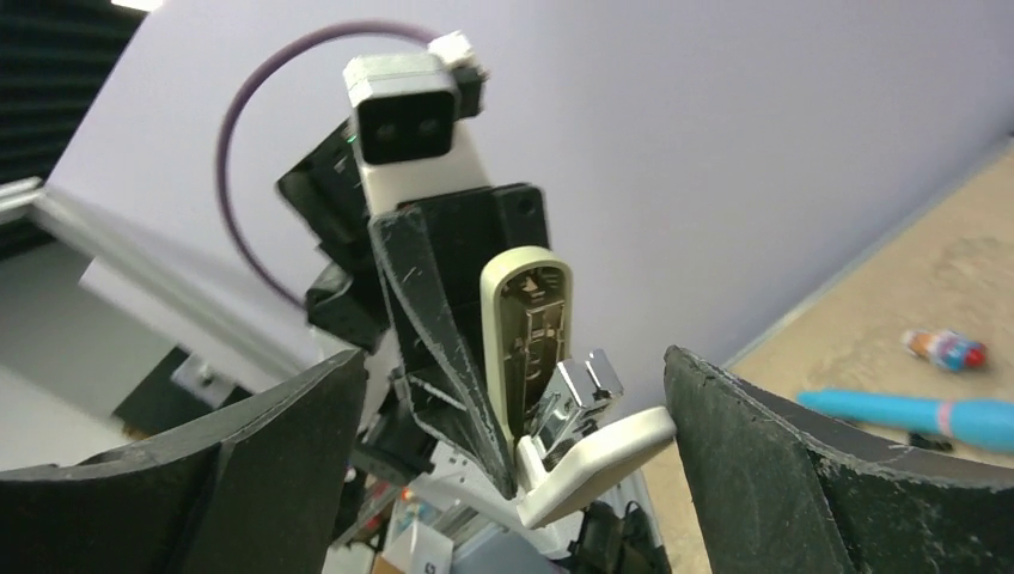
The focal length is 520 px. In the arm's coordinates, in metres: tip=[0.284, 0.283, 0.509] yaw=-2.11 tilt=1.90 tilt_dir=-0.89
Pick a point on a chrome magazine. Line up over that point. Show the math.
Chrome magazine: at (578, 392)
Where the gripper would land: (555, 424)
Offset right in the image ≈ 0.014 m
Offset up in the image ≈ -0.007 m (measured in the arm's xy plane; from this camera angle, the point appears above the landing spot)
Image right, in the arm's axes = (cos(yaw), sin(yaw)) = (cos(-2.11), sin(-2.11)) = (-0.513, -0.858)
Image up, in the arm's axes = (-sin(yaw), cos(yaw)) = (0.858, -0.513)
Move = offset right × image right + offset up × image up = 0.014 × (-0.513, -0.858) + (-0.007) × (0.858, -0.513) = (-0.013, -0.008) m
Goal = tip + move = (0.284, 0.283) + (-0.013, -0.008) = (0.271, 0.275) m
Length of the move = √((-0.013)² + (-0.008)²) = 0.015 m
Already lined up (within 0.02 m)? 0.015 < 0.02, so yes
